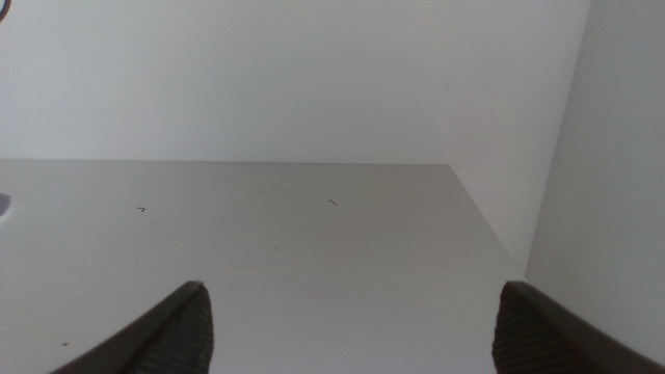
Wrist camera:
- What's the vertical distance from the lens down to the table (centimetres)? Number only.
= 26.4
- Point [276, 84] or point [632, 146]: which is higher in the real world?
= point [276, 84]
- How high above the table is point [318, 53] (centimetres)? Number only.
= 15.7
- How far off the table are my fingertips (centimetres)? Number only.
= 18.5
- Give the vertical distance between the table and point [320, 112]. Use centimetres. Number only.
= 7.7
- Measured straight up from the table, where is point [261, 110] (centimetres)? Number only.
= 7.8
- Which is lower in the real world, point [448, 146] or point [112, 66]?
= point [448, 146]
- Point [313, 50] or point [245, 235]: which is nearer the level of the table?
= point [245, 235]
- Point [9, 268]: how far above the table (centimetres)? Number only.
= 0.0
